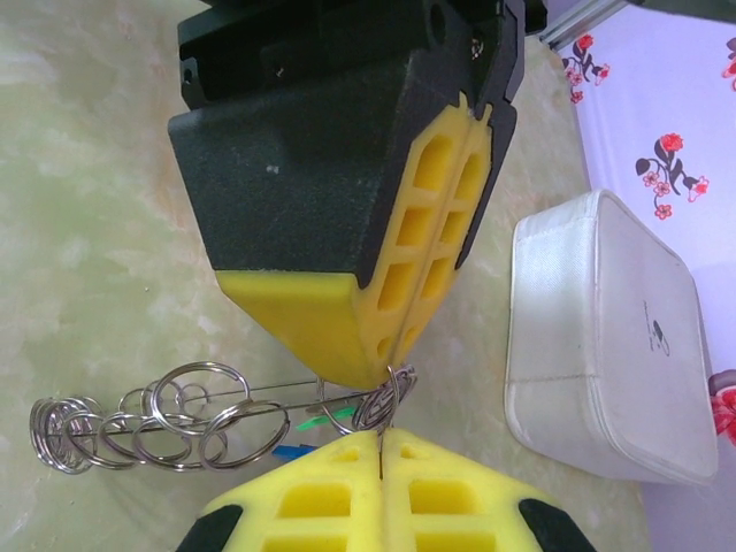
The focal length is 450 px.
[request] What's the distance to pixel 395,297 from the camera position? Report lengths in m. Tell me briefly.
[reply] From the viewpoint of this photo, pixel 395,297 is 0.09 m away.
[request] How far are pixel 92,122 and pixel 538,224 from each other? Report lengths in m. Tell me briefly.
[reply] The actual distance between pixel 92,122 and pixel 538,224 is close to 0.40 m.
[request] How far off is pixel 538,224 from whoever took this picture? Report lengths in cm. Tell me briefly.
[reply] Pixel 538,224 appears at a camera distance of 47 cm.
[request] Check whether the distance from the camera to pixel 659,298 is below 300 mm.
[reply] No
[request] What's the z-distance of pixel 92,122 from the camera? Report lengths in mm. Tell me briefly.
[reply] Seen from the camera, pixel 92,122 lies at a depth of 252 mm.
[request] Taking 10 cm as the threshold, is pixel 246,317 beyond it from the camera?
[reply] Yes
